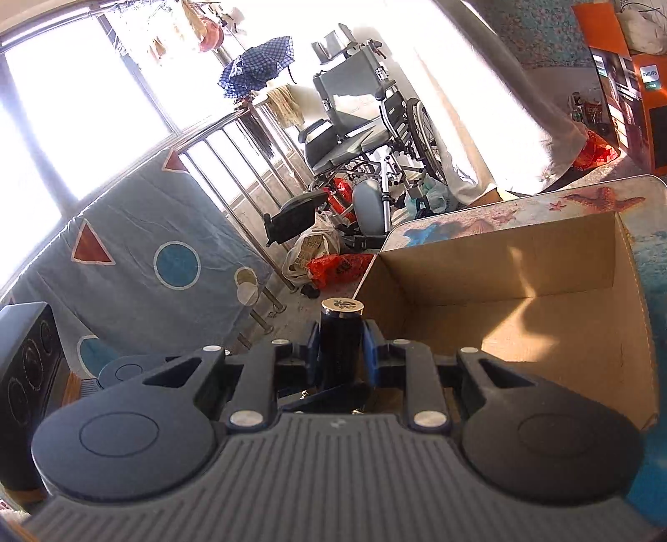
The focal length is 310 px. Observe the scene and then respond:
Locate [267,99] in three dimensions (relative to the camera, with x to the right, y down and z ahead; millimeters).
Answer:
(-472, -1039, 1882)

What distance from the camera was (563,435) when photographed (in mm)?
42

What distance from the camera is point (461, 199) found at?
1305 millimetres

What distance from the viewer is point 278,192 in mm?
1871

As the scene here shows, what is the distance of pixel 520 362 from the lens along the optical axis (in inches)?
11.66

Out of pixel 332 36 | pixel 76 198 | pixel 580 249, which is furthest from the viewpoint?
pixel 332 36

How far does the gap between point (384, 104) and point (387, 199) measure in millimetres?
501

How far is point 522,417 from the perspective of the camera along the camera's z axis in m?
0.05

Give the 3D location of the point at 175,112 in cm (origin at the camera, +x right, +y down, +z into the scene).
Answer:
(-98.7, -86.7, 157.8)

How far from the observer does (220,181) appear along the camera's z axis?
156.4 centimetres

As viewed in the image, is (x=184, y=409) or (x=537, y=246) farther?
(x=537, y=246)

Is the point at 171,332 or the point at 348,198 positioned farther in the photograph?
the point at 348,198

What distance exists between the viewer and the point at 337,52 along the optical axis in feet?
5.25

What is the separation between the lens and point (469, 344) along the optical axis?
360 mm

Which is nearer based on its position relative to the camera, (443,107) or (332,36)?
(443,107)

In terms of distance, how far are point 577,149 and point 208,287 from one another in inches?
69.21

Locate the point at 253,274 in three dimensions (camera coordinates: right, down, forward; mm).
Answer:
(-427, 98, 1550)

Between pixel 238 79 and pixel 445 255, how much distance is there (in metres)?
1.43

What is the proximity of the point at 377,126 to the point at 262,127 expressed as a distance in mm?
771

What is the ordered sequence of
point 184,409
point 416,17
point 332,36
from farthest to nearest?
point 332,36 → point 416,17 → point 184,409

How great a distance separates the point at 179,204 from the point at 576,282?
4.763 feet

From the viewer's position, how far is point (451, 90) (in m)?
1.01

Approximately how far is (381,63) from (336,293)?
1291 mm
